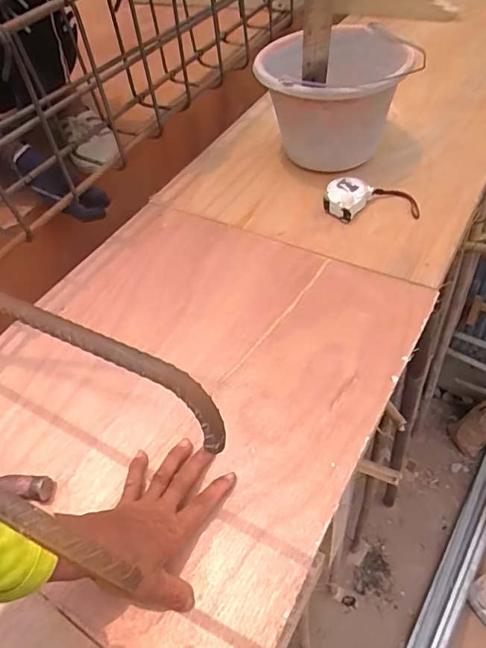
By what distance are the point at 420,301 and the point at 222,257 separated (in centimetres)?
29.2

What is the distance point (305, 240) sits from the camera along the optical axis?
73.5cm

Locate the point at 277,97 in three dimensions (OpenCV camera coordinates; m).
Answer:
(0.055, -0.357, 0.738)

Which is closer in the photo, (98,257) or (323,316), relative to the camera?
(323,316)

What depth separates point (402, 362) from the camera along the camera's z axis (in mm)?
565

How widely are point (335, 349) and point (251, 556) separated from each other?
25.8 centimetres

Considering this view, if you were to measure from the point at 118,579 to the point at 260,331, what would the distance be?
1.461 feet

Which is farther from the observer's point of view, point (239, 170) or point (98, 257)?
point (239, 170)

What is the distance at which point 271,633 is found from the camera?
1.335ft

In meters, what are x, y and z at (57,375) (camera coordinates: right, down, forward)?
(-0.240, 0.066, 0.605)

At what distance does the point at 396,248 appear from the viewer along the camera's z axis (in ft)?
2.296

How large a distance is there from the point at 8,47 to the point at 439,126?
2.464 feet

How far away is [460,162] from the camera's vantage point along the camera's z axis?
81.5 cm

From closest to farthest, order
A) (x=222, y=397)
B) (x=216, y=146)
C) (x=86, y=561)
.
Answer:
(x=86, y=561)
(x=222, y=397)
(x=216, y=146)

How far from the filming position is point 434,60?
3.732ft

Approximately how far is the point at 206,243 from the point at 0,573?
1.719ft

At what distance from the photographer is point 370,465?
2253mm

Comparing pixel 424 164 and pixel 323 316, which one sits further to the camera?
pixel 424 164

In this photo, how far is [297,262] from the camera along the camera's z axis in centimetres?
70.2

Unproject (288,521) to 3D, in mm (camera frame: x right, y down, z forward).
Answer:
(45, 194, 460)

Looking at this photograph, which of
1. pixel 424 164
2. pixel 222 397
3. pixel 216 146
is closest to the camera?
pixel 222 397

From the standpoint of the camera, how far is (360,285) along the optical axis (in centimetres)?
66.0

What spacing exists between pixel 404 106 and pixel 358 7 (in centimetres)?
55.3
